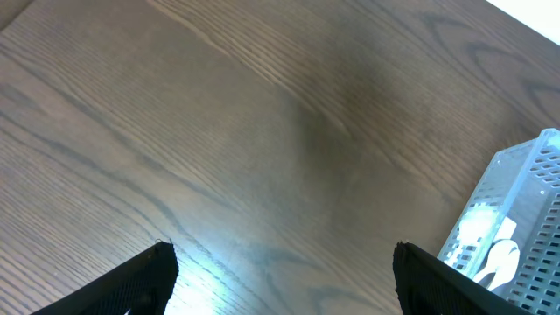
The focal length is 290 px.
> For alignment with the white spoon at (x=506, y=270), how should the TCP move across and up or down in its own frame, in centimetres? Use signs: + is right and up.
(+30.9, -23.9)
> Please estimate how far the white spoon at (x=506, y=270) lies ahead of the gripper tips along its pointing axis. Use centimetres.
21.0
